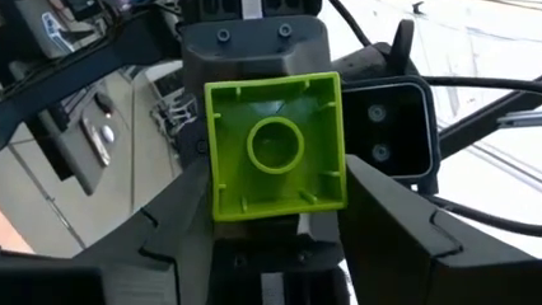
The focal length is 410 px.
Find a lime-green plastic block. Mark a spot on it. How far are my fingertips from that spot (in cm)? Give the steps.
Where the fingertips would meet: pixel (277, 173), depth ≈ 11.0 cm
Lime-green plastic block: pixel (274, 116), depth ≈ 9.7 cm
Forward = object depth - fingertip depth = 9.7 - 11.0 = -1.3 cm
Right of the fingertips ≈ -0.2 cm
Down from the fingertips ≈ -1.6 cm
Distance = sqrt(forward^2 + right^2 + down^2) = sqrt((-1.3)^2 + (-0.2)^2 + (-1.6)^2) = 2.1 cm
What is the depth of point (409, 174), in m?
0.185
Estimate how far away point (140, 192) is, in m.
4.636
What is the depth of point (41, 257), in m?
0.565
